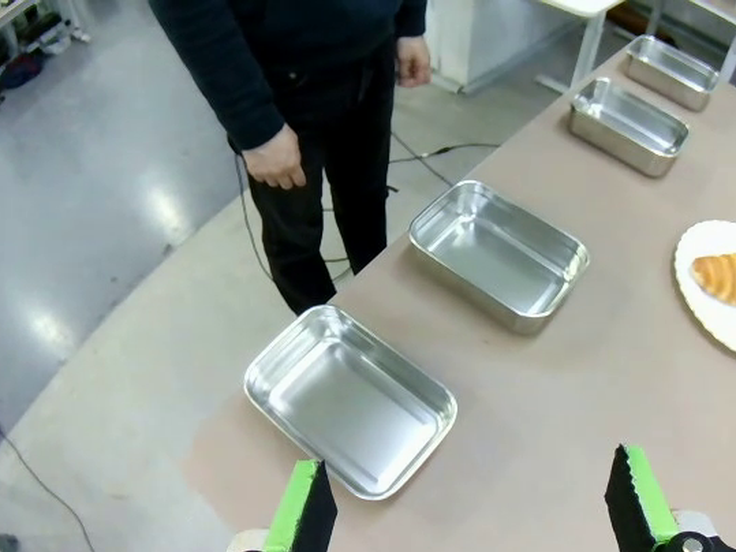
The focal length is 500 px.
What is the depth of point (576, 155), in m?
0.695
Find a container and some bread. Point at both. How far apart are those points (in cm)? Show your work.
Container: at (343, 395), depth ≈ 50.4 cm
Bread: at (735, 279), depth ≈ 55.3 cm
Gap across the image ≈ 49.9 cm
Depth gap = 55.3 - 50.4 = 4.9 cm
Straight-line distance = √(gap across the image² + depth gap²) = √(49.9² + 4.9²) = 50.1 cm
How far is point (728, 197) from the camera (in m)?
0.674
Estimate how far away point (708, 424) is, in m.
0.497
